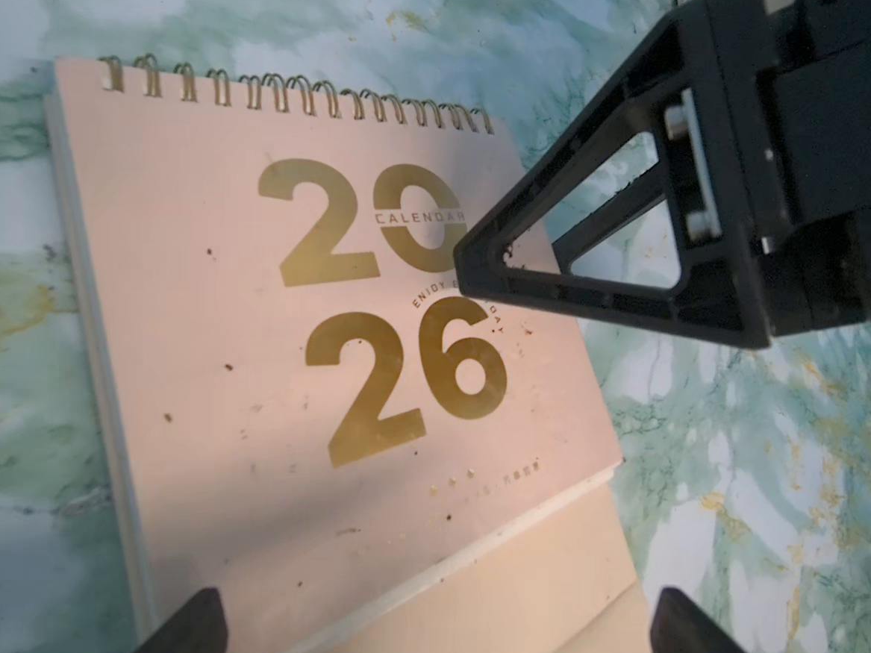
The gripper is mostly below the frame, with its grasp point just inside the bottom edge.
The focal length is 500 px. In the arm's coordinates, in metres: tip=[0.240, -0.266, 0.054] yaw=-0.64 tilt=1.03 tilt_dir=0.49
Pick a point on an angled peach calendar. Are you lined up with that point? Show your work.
Angled peach calendar: at (348, 422)
Going straight down, the gripper lands at: (351, 605)
Error right in the picture ≈ -0.005 m
Error up in the picture ≈ 0.040 m
Picture right, in the arm's axes = (cos(yaw), sin(yaw)) = (cos(-0.64), sin(-0.64)) = (0.802, -0.597)
Picture up, in the arm's axes = (-sin(yaw), cos(yaw)) = (0.597, 0.802)
Move = error right * picture right + error up * picture up = -0.005 * (0.802, -0.597) + 0.040 * (0.597, 0.802) = (0.020, 0.035) m
Target = tip + move = (0.240, -0.266) + (0.020, 0.035) = (0.260, -0.231) m
Distance to move = sqrt(0.020^2 + 0.035^2) = 0.040 m
Lined up (within 0.02 m)? 0.040 >= 0.02, so no
